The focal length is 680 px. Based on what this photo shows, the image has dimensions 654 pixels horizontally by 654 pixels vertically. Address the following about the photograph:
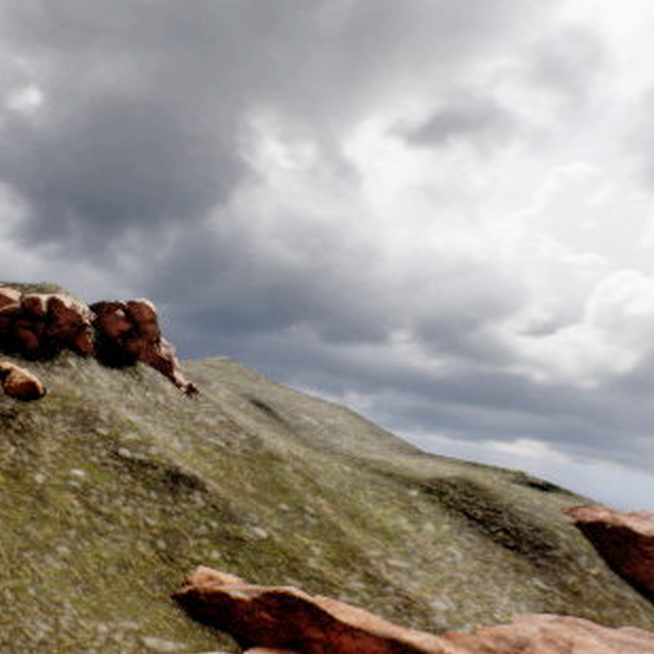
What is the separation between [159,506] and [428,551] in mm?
25286

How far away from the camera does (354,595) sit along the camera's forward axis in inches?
1934

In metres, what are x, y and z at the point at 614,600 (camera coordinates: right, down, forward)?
(24.72, 24.41, 66.49)

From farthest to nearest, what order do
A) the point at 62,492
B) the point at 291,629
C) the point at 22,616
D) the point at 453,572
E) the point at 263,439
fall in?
the point at 263,439 → the point at 453,572 → the point at 62,492 → the point at 291,629 → the point at 22,616

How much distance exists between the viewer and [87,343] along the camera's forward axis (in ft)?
216

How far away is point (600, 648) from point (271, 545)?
24617 millimetres

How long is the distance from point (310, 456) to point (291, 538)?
20.8 meters

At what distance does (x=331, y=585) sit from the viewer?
49.1 m

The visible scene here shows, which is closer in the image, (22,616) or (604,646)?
(22,616)

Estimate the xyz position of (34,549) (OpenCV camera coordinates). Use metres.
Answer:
(-17.37, 13.28, 37.84)

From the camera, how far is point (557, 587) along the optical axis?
212 feet

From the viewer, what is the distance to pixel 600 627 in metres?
58.4

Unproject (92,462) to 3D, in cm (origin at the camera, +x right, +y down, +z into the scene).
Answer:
(-1855, 1074, 5074)

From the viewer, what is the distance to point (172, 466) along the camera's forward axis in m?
54.9

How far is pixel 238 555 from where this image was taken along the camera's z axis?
48.0 metres

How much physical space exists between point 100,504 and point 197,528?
7421 millimetres

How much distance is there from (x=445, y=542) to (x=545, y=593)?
866cm

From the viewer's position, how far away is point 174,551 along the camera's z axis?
149ft

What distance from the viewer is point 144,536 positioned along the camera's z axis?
45.4 metres

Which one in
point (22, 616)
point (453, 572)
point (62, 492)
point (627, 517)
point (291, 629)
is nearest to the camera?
point (22, 616)

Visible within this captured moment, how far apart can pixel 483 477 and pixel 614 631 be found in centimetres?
2661

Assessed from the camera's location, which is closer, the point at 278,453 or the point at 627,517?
the point at 278,453

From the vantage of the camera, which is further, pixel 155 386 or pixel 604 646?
pixel 155 386
